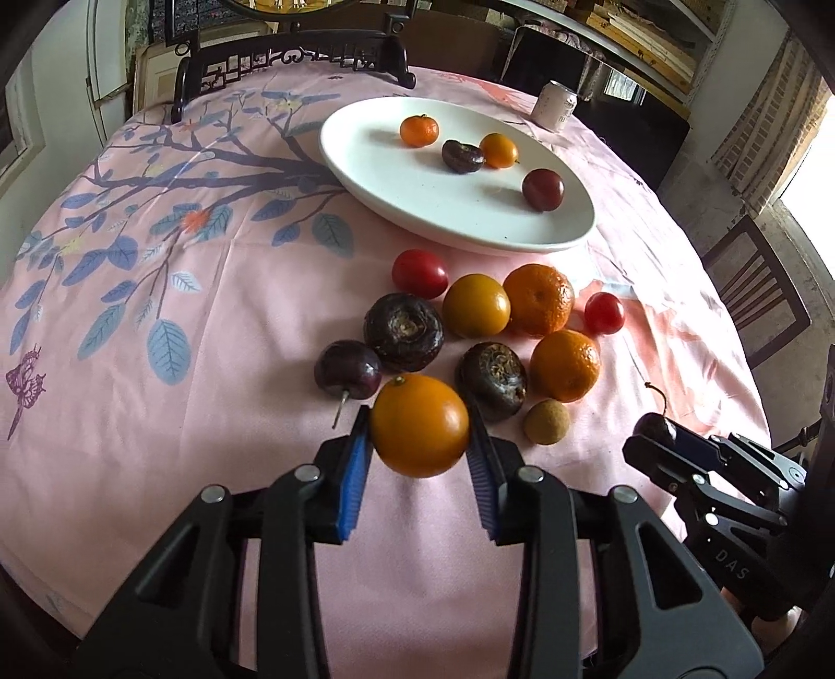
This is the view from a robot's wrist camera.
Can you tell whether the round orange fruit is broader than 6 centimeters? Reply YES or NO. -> NO
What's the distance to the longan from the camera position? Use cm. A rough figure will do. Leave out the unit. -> 15
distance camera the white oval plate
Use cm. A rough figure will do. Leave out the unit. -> 23
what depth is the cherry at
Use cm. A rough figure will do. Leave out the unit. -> 14
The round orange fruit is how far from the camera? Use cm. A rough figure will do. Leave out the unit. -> 10
